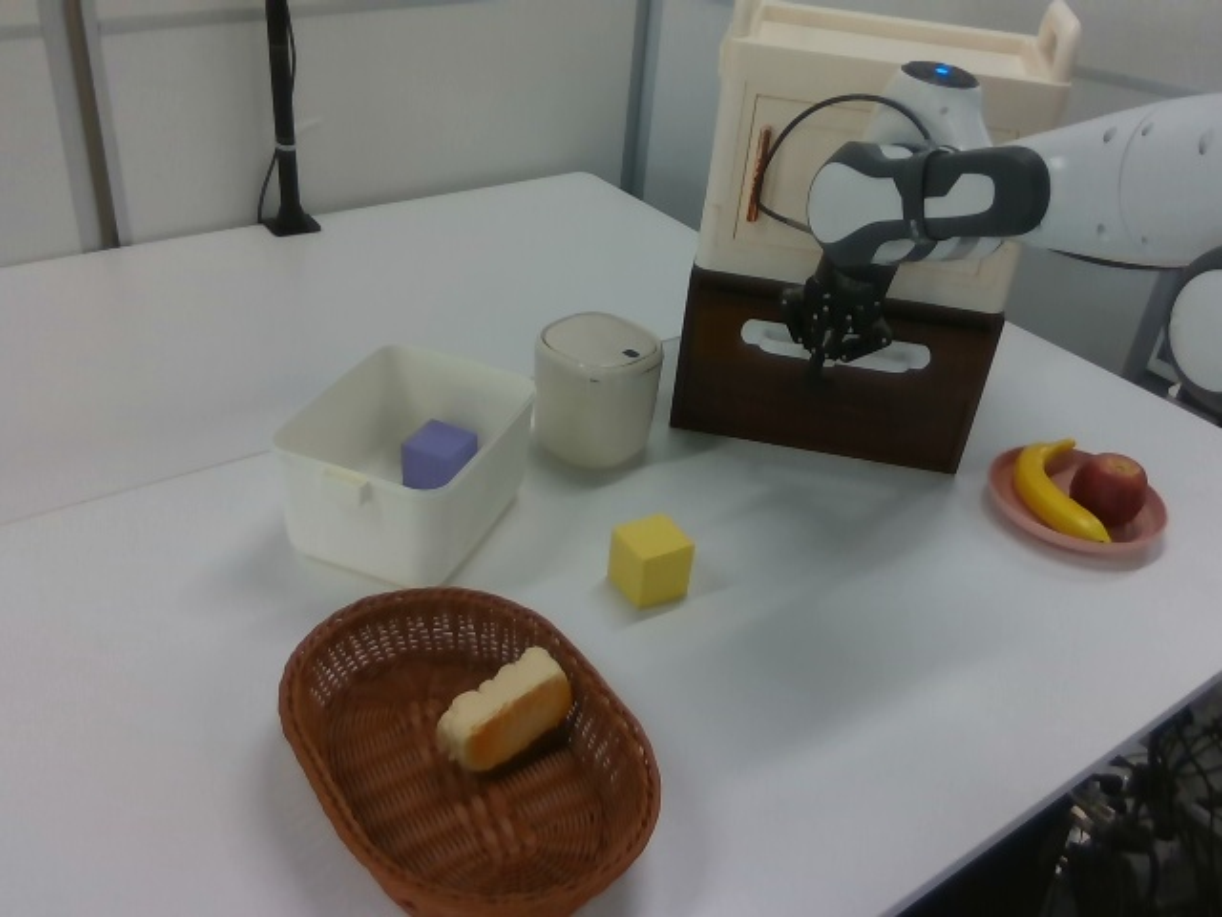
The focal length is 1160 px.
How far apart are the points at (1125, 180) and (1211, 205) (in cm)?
6.5
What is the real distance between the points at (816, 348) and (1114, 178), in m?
0.49
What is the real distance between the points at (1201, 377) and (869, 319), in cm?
54.6
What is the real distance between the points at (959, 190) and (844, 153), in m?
0.14
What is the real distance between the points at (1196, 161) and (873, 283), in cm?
44.3
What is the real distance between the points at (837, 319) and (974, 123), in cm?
26.3
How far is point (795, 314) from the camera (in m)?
1.21
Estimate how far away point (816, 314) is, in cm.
120.4
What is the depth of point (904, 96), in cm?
100.5
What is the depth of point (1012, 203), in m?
0.81
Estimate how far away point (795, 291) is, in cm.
120.3
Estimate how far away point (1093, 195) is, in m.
0.77
